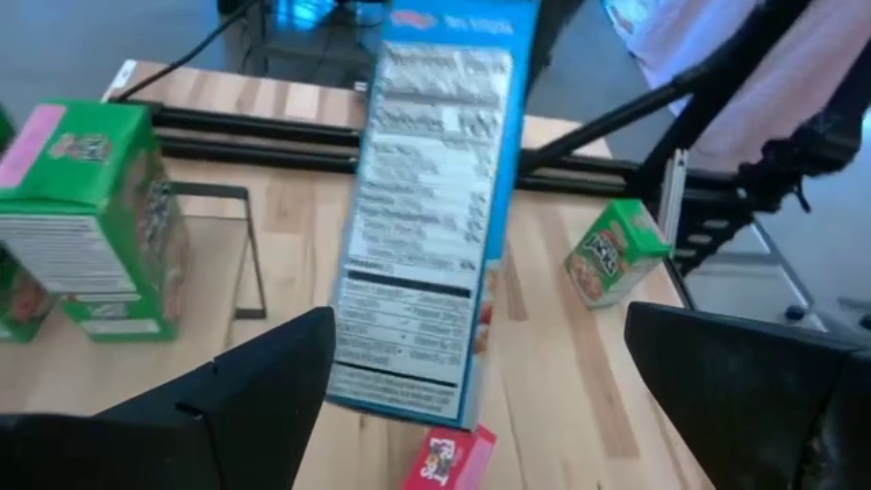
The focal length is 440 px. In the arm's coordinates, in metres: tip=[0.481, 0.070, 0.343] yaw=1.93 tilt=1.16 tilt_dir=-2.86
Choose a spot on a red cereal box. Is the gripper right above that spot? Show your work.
Red cereal box: pixel (452, 458)
Spot straight below the gripper: (469, 353)
Error right in the picture ≈ 0.037 m (measured parallel to the ground, though from here the point appears left of the landing spot)
Error up in the picture ≈ 0.047 m (measured parallel to the ground, though from here the point appears below the landing spot)
Picture right, in the arm's axes = (cos(yaw), sin(yaw)) = (cos(1.93), sin(1.93)) = (-0.352, 0.936)
Picture up, in the arm's axes = (-sin(yaw), cos(yaw)) = (-0.936, -0.352)
Move = error right × picture right + error up × picture up = 0.037 × (-0.352, 0.936) + 0.047 × (-0.936, -0.352) = (-0.057, 0.018) m
Target = tip + move = (0.481, 0.070) + (-0.057, 0.018) = (0.424, 0.088) m
Length of the move = √((-0.057)² + 0.018²) = 0.060 m
Lined up (within 0.02 m)? 0.060 ≥ 0.02, so no
